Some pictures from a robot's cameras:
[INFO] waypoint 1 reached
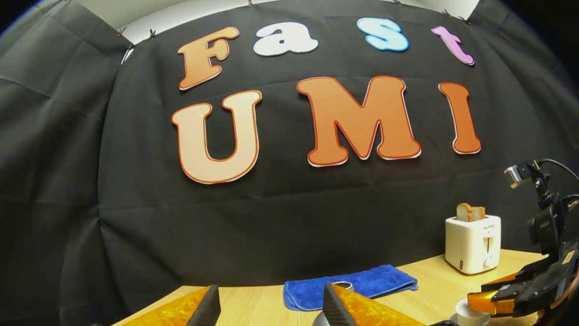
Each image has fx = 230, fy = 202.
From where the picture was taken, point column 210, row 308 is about one hundred two millimetres away.
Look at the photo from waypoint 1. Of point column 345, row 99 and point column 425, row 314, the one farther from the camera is point column 345, row 99.
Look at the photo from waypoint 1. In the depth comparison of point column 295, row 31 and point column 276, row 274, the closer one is point column 276, row 274.
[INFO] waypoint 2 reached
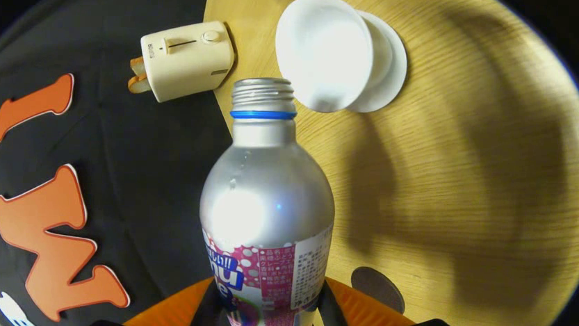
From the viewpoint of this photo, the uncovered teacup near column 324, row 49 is one hundred fifty-two millimetres away.
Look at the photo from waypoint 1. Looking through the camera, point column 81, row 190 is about five hundred ninety-three millimetres away.
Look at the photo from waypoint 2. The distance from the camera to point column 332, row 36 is one hundred forty-one millimetres.
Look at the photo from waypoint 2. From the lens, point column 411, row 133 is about one hundred eighty-five millimetres away.
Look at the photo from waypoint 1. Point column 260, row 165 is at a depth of seven hundred two millimetres.
